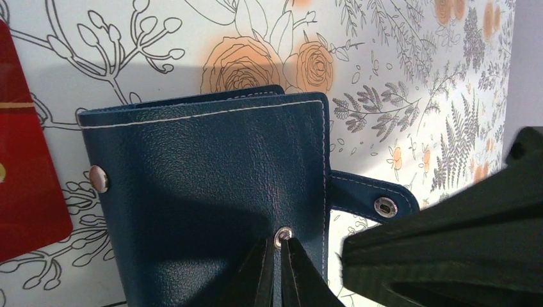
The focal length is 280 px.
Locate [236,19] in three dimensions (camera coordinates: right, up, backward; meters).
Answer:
(-0.013, 0.048, -0.099)

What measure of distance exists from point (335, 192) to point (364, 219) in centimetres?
6.8

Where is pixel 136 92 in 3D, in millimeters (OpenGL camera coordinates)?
(-39, 17, -80)

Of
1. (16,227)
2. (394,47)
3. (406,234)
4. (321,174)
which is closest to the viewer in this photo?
(16,227)

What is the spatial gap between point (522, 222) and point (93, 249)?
4.75 inches

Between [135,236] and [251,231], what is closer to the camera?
[135,236]

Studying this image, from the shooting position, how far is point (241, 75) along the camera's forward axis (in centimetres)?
10.3

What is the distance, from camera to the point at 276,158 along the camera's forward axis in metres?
0.095

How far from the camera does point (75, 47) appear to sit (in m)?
0.069

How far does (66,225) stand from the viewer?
71 millimetres

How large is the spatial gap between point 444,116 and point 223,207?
0.247 m

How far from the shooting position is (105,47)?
0.073 m

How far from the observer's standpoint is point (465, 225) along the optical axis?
84mm

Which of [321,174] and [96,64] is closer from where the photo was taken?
[96,64]

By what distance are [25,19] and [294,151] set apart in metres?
0.080

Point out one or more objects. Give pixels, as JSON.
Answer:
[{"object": "little silver snap", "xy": [282, 237]}]

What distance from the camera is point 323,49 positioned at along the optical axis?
5.18 inches

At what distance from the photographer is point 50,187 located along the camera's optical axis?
6.8 cm
